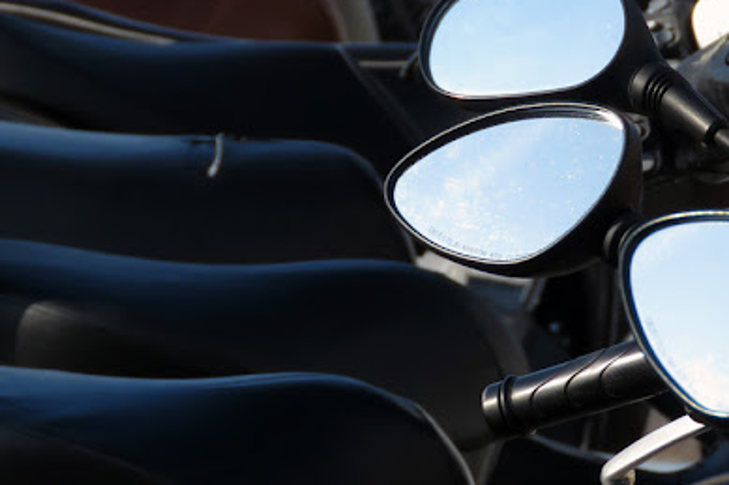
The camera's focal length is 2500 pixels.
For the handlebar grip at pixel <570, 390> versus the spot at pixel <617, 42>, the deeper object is the spot at pixel <617, 42>.
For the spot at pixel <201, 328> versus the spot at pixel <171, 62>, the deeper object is the spot at pixel <171, 62>.
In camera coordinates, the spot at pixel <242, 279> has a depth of 5.7 ft.
